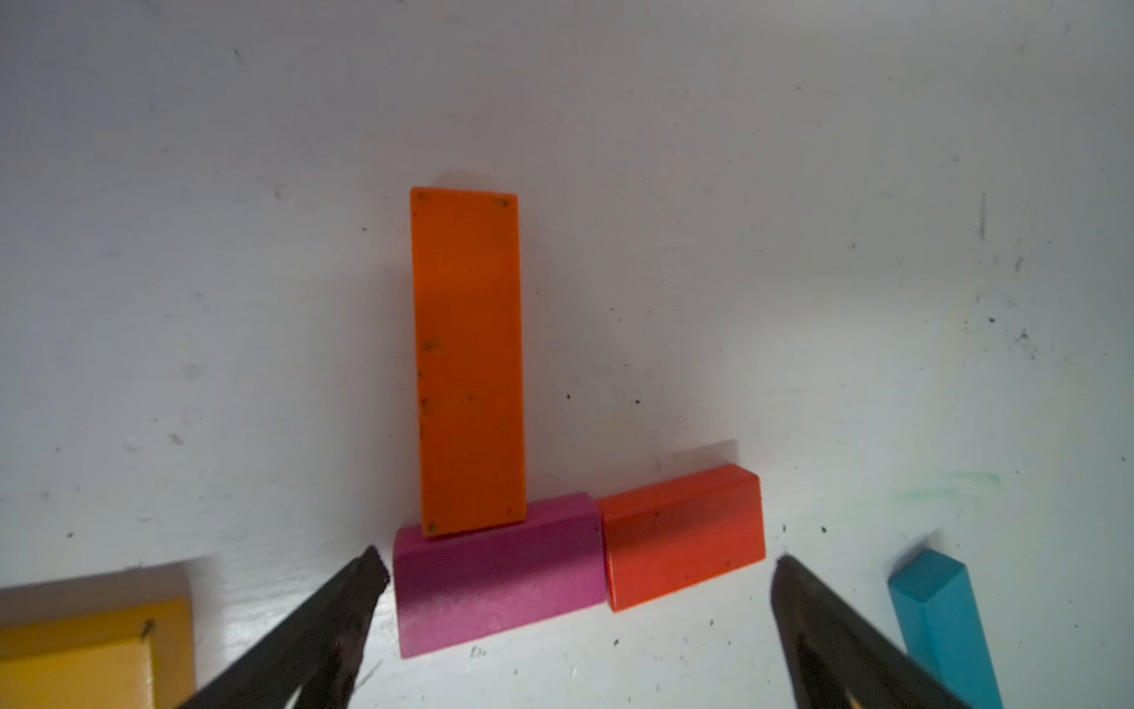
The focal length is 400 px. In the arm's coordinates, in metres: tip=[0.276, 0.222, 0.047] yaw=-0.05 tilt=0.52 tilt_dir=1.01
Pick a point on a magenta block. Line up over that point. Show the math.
Magenta block: pixel (497, 571)
Where the gripper would land: (545, 530)
Gap right in the picture ≈ -0.015 m
Gap up in the picture ≈ -0.010 m
Picture right, in the arm's axes = (cos(yaw), sin(yaw)) = (cos(-0.05), sin(-0.05)) = (0.999, -0.050)
Picture up, in the arm's axes = (-sin(yaw), cos(yaw)) = (0.050, 0.999)
Move = gap right × picture right + gap up × picture up = -0.015 × (0.999, -0.050) + (-0.010) × (0.050, 0.999) = (-0.015, -0.009) m
Goal = tip + move = (0.276, 0.222) + (-0.015, -0.009) = (0.261, 0.213) m
Length of the move = √((-0.015)² + (-0.009)²) = 0.017 m
Lined up to begin with (within 0.02 m)? 0.017 < 0.02, so yes
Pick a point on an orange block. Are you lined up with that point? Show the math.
Orange block: pixel (471, 361)
Where the gripper would land: (545, 530)
Gap right in the picture ≈ -0.022 m
Gap up in the picture ≈ 0.047 m
Picture right, in the arm's axes = (cos(yaw), sin(yaw)) = (cos(-0.05), sin(-0.05)) = (0.999, -0.050)
Picture up, in the arm's axes = (-sin(yaw), cos(yaw)) = (0.050, 0.999)
Move = gap right × picture right + gap up × picture up = -0.022 × (0.999, -0.050) + 0.047 × (0.050, 0.999) = (-0.020, 0.048) m
Goal = tip + move = (0.276, 0.222) + (-0.020, 0.048) = (0.256, 0.270) m
Length of the move = √((-0.020)² + 0.048²) = 0.052 m
Lined up (within 0.02 m)? 0.052 ≥ 0.02, so no
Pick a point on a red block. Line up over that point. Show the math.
Red block: pixel (680, 533)
Where the gripper would land: (545, 530)
Gap right in the picture ≈ 0.045 m
Gap up in the picture ≈ -0.006 m
Picture right, in the arm's axes = (cos(yaw), sin(yaw)) = (cos(-0.05), sin(-0.05)) = (0.999, -0.050)
Picture up, in the arm's axes = (-sin(yaw), cos(yaw)) = (0.050, 0.999)
Move = gap right × picture right + gap up × picture up = 0.045 × (0.999, -0.050) + (-0.006) × (0.050, 0.999) = (0.045, -0.008) m
Goal = tip + move = (0.276, 0.222) + (0.045, -0.008) = (0.321, 0.214) m
Length of the move = √(0.045² + (-0.008)²) = 0.046 m
Lined up to begin with (within 0.02 m)? 0.046 ≥ 0.02, so no
